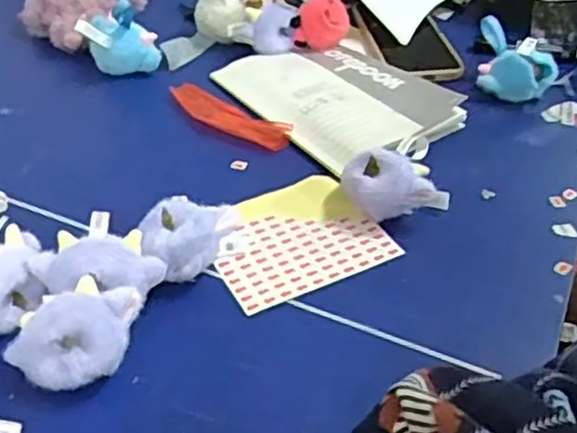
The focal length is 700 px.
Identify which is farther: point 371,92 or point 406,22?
point 406,22

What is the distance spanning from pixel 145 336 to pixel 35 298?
0.07 metres

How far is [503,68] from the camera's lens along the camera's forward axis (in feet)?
2.06

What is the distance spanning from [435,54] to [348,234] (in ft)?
0.87

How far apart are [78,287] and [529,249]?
12.03 inches

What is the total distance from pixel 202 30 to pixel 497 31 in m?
0.29

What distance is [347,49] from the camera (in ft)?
2.31

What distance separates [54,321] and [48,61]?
39.6 cm

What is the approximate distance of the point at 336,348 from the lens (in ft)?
1.41

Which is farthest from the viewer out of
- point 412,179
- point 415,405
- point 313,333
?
point 412,179

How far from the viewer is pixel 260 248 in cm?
49.2

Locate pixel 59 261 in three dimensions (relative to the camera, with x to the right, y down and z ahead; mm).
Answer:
(-138, 27, 426)

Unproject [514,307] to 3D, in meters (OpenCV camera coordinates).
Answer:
(0.146, 0.059, 0.454)

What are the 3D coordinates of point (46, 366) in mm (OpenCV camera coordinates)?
(-131, 81, 386)

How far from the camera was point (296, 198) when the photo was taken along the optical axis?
20.88 inches

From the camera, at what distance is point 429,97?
60.5cm

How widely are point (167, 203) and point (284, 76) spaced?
0.757 feet

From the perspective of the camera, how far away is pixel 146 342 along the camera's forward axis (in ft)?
1.41

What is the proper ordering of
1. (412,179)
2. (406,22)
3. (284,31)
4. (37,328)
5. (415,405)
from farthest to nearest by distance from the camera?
(406,22)
(284,31)
(412,179)
(37,328)
(415,405)

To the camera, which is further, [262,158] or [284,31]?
[284,31]

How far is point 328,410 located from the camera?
1.286ft

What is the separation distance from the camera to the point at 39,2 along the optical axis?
0.71 m
